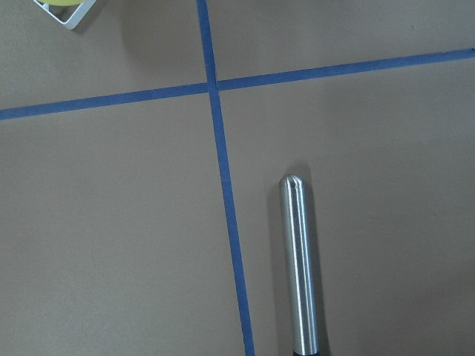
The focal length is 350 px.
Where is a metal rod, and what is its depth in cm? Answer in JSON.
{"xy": [292, 190], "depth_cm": 33.5}
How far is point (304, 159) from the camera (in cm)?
34.6
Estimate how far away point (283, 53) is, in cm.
34.0
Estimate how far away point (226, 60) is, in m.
0.339
